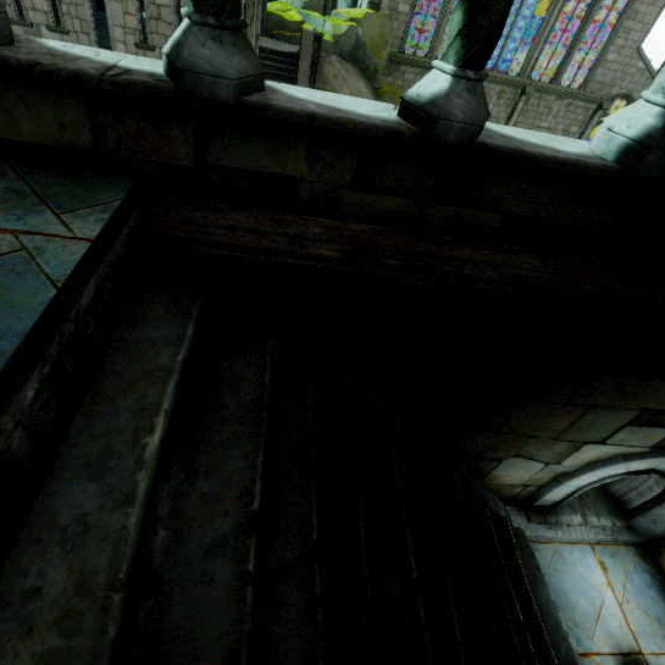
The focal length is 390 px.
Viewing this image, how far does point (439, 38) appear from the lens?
23.6 m

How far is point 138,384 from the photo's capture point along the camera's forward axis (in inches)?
49.7

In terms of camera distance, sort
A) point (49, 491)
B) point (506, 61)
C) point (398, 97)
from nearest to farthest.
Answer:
point (49, 491), point (398, 97), point (506, 61)

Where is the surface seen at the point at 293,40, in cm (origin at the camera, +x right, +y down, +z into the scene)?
(-199, -1459, 1865)

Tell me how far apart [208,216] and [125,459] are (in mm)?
981

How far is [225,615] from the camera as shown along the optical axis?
111cm

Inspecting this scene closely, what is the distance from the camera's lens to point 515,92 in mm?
25895

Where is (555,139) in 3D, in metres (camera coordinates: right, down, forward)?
(1.07, -0.93, 1.88)

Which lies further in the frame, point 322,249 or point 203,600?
point 322,249

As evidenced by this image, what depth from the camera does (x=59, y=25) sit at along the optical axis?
10273mm

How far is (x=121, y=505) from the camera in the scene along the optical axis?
3.35 ft

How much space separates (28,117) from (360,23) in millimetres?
24605

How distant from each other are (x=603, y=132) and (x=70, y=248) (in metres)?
2.27

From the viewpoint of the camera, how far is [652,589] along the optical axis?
4.17m

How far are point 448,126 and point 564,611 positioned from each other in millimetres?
4443

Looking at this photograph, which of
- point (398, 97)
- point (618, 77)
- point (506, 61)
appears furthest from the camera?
point (506, 61)

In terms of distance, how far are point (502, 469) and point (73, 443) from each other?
365 centimetres

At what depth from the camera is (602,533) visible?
4.31 meters

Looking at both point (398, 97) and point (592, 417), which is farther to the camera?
point (398, 97)

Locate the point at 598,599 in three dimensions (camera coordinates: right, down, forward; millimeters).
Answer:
(2537, 2544, 3997)

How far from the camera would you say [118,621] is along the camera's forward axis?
880 millimetres

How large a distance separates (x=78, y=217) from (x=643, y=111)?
233cm

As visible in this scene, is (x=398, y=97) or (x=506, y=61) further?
(x=506, y=61)
